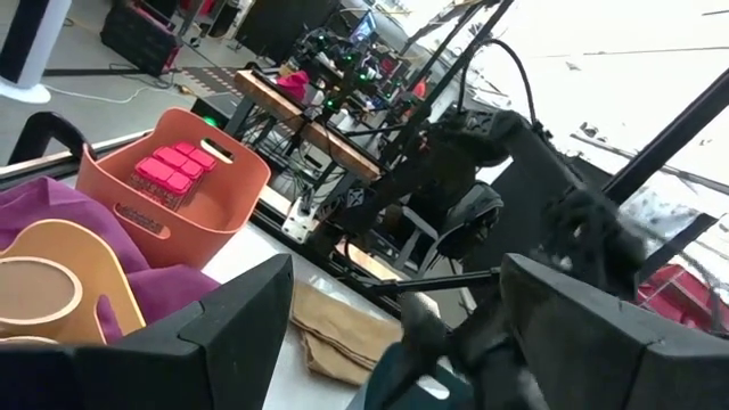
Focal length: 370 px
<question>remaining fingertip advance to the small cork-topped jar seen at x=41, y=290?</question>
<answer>11.4 cm</answer>
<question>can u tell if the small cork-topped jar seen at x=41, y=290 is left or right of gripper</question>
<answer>left</answer>
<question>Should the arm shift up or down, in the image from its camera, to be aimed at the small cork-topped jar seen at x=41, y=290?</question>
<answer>down</answer>
